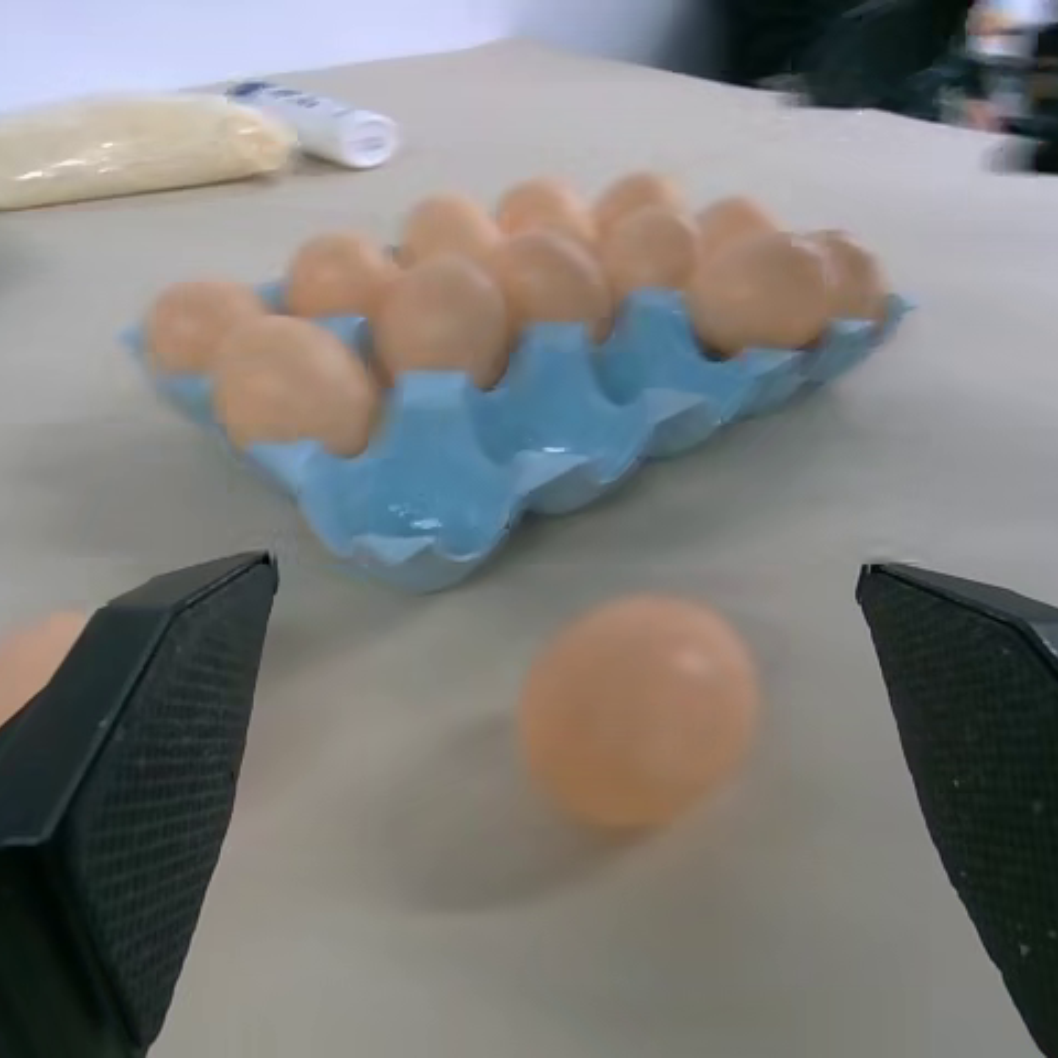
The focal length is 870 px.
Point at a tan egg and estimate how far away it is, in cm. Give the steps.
Position in the image: (638, 706)
Edges: (540, 784), (736, 637)
Size in pixels = √((736 - 540)² + (784 - 637)²) = 245 px
True size ≈ 4.1 cm
Depth = focal length × true size / size in pixels = 870 × 4.1 / 245 = 14.6 cm
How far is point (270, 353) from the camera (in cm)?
20.6
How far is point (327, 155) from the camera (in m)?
0.503
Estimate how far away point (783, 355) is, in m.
0.251
